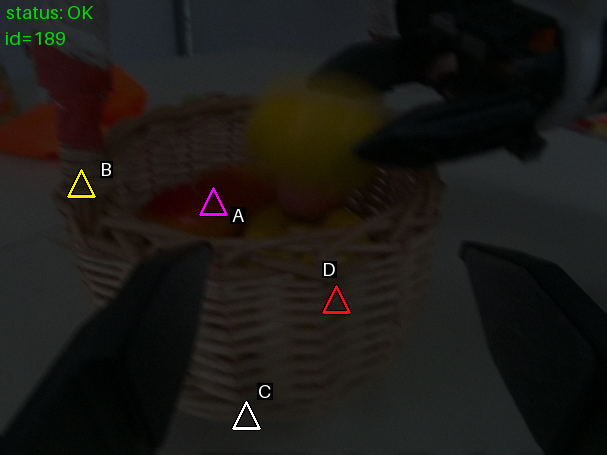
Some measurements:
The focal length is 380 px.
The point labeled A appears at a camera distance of 0.246 m.
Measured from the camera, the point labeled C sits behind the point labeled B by 0.024 m.
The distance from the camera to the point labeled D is 0.142 m.
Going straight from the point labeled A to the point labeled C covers 0.135 m.
